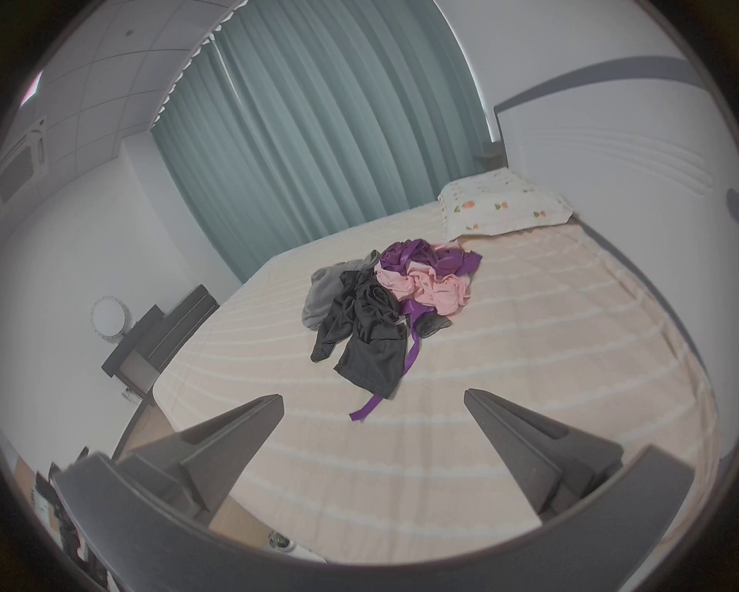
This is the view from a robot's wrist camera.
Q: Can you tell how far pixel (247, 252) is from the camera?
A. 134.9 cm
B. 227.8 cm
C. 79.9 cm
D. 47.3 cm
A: B
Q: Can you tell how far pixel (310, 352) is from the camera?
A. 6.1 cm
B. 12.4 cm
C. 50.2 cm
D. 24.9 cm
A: C
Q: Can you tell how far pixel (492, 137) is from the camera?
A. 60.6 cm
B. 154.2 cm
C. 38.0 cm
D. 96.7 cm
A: D
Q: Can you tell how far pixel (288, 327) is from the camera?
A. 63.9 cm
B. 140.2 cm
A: A
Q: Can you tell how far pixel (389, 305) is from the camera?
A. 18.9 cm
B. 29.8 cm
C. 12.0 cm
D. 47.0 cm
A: D
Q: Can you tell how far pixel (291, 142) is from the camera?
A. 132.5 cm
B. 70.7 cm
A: A
